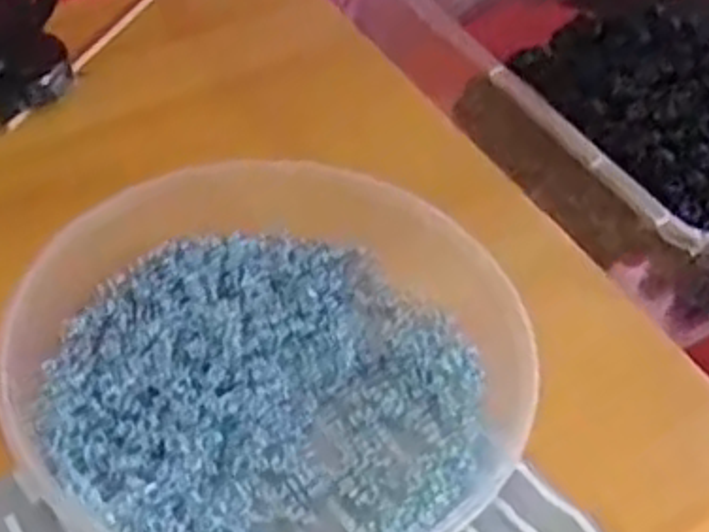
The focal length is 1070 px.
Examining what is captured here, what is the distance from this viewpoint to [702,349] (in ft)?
2.654

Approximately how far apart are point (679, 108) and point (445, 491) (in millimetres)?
388

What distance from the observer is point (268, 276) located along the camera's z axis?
1.705 ft

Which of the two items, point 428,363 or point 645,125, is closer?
point 428,363

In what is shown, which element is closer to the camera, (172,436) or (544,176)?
(172,436)

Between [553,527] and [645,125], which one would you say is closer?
[553,527]

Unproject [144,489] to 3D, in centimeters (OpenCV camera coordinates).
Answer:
(-8.7, 9.2, 43.0)

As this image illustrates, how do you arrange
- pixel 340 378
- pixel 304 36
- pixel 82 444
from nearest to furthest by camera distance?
pixel 82 444, pixel 340 378, pixel 304 36

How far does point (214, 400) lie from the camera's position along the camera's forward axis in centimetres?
46.2

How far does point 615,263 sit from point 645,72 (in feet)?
0.498

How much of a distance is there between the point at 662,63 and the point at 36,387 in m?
0.505

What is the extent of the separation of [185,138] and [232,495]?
26.1cm

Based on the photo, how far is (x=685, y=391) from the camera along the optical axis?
52.9cm

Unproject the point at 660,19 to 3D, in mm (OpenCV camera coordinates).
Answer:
(216, -174, 801)

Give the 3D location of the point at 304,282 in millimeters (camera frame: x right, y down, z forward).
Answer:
(-25, 8, 521)

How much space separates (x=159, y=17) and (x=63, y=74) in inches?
3.66

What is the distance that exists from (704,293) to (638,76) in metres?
0.183

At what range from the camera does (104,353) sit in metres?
0.472

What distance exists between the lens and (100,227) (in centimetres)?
50.8

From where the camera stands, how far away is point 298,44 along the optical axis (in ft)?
2.202

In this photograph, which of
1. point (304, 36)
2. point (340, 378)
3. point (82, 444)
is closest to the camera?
point (82, 444)

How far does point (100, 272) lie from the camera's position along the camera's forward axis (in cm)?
51.0

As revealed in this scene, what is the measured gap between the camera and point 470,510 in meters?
0.439
